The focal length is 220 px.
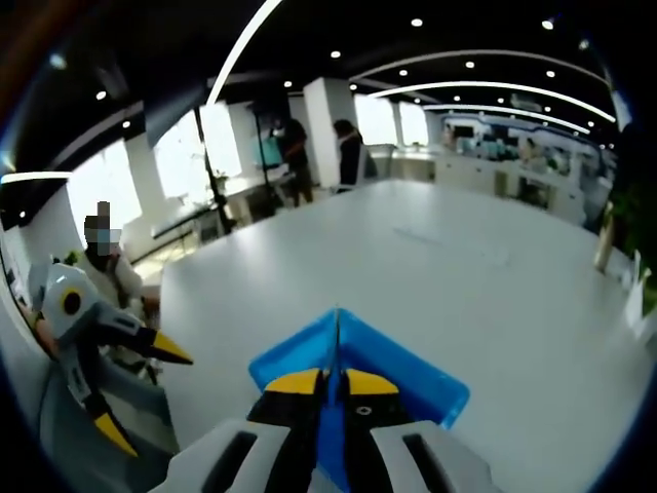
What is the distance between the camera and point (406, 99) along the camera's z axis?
392.1cm

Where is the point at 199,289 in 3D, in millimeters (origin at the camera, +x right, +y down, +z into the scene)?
(-296, 58, 423)

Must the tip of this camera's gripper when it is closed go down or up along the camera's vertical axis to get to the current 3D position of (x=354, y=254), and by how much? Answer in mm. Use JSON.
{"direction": "up", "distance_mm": 81}

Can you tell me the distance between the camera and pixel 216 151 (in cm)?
306.3

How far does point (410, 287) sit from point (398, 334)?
103 mm

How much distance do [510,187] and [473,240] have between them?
3.00 m

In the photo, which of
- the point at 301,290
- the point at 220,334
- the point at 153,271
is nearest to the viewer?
the point at 220,334

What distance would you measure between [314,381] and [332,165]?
3940 millimetres

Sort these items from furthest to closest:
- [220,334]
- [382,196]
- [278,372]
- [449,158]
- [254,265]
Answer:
[449,158], [382,196], [254,265], [220,334], [278,372]

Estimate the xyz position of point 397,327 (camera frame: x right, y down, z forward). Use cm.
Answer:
(8.8, 8.5, 27.5)

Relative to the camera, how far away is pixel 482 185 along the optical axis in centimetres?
189.3

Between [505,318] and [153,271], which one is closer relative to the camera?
[505,318]

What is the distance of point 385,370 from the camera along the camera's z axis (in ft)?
0.69

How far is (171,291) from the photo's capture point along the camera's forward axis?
42.9cm

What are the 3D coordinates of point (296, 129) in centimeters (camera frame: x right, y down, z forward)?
(-37.9, -141.7, 198.7)

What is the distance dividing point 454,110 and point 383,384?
5857 millimetres

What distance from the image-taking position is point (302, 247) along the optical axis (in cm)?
52.4

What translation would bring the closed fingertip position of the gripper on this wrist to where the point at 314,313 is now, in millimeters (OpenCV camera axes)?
(-30, 14, 196)

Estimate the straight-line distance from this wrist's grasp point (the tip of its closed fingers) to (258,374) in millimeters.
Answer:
100

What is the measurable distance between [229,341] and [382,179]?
1.78 meters

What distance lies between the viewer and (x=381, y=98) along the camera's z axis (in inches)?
145.20

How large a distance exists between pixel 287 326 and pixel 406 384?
184 millimetres

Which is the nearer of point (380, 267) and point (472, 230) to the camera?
point (380, 267)

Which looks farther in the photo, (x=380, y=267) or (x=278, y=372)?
(x=380, y=267)

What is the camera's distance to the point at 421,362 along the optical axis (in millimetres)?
167

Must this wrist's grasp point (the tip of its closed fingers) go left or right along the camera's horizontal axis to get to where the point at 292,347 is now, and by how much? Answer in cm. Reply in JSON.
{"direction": "left", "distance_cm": 4.6}

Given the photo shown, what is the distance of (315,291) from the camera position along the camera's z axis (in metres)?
0.37
